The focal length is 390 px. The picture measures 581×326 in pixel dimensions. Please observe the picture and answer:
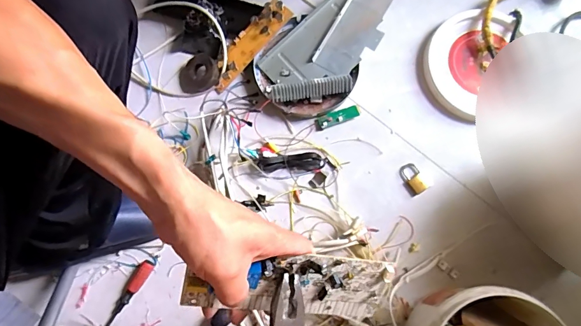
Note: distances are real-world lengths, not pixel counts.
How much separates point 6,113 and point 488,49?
2.565 ft

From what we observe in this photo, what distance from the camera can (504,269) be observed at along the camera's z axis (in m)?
0.710

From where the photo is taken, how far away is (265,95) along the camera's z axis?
2.494 ft

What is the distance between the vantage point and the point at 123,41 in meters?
0.363

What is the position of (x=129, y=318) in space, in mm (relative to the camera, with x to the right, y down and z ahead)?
(-283, 273, 684)

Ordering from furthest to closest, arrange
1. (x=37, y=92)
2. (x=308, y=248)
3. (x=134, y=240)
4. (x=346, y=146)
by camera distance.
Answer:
(x=346, y=146) > (x=134, y=240) > (x=308, y=248) > (x=37, y=92)

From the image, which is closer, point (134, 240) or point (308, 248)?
point (308, 248)

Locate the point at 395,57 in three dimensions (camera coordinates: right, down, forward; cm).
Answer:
(21.2, -21.2, 78.1)

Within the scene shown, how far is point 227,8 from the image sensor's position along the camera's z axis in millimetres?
775

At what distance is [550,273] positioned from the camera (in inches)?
27.74

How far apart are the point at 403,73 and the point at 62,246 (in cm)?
67.3

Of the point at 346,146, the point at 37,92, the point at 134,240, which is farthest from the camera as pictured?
the point at 346,146

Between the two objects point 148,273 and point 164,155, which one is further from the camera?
point 148,273

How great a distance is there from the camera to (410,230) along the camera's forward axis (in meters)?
0.718

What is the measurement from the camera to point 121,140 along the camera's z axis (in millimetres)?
282

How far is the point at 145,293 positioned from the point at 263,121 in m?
0.378

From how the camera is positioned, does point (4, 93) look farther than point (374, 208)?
No

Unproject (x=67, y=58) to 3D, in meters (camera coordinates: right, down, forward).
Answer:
(-0.160, -0.075, 0.279)

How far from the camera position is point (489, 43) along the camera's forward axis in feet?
2.461

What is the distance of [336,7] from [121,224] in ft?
1.829

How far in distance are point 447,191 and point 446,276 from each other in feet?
0.512

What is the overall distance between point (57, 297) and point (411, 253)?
0.591 meters

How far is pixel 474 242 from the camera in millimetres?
712
